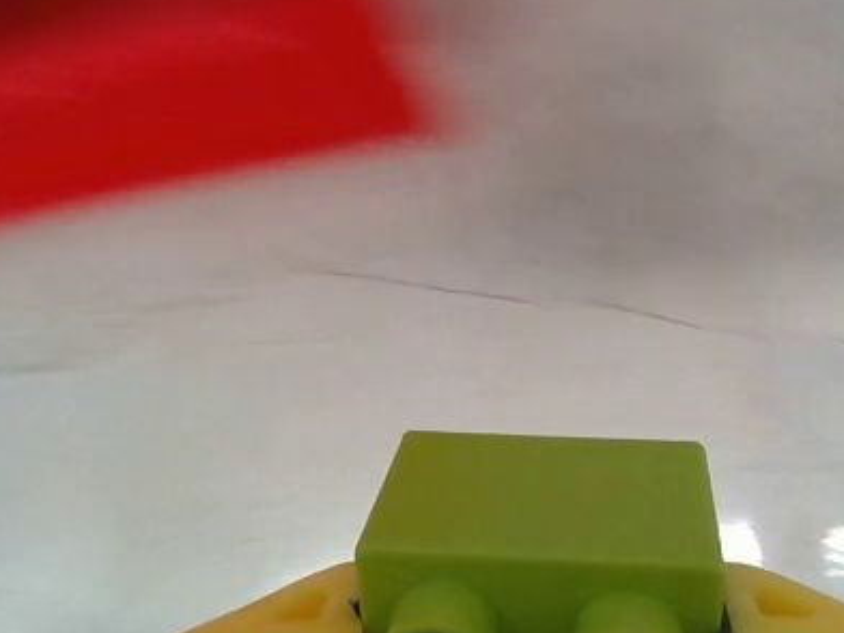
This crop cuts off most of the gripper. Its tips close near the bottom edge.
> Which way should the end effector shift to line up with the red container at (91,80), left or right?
left
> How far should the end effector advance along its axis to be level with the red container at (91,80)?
37 mm
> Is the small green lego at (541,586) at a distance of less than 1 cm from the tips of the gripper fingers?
no
